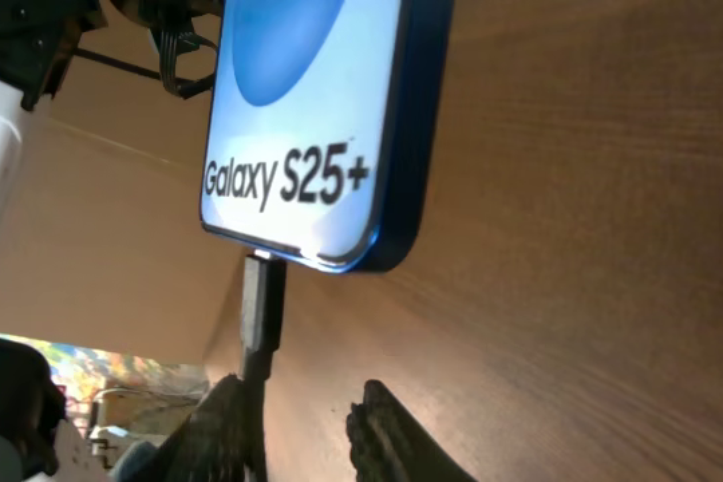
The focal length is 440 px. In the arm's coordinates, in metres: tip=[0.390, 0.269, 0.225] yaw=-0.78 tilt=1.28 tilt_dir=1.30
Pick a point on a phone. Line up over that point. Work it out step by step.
Phone: at (331, 64)
Where the gripper would land: (304, 399)
Gap right in the image ≈ 0.048 m
Gap up in the image ≈ 0.041 m
Image right, in the arm's axes = (cos(yaw), sin(yaw)) = (cos(-0.78), sin(-0.78)) = (0.711, -0.703)
Image up, in the arm's axes = (-sin(yaw), cos(yaw)) = (0.703, 0.711)
Move = gap right × image right + gap up × image up = 0.048 × (0.711, -0.703) + 0.041 × (0.703, 0.711) = (0.063, -0.005) m
New position = tip + move = (0.390, 0.269) + (0.063, -0.005) = (0.453, 0.264) m
Length of the move = √(0.063² + (-0.005)²) = 0.063 m
Already lined up (within 0.02 m)? 0.063 ≥ 0.02, so no
